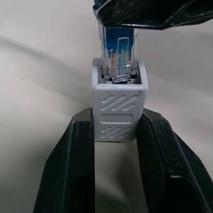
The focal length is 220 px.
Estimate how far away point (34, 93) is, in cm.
12.1
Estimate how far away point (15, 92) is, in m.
0.121
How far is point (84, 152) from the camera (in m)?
0.066
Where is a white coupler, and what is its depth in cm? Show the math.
Pixel: (119, 103)
Edge pixels: (93, 100), (144, 100)
Size in pixels = 144 − 93 = 51 px
True size ≈ 1.9 cm
Depth = focal length × true size ÷ size in pixels = 220 × 1.9 ÷ 51 = 8.2 cm
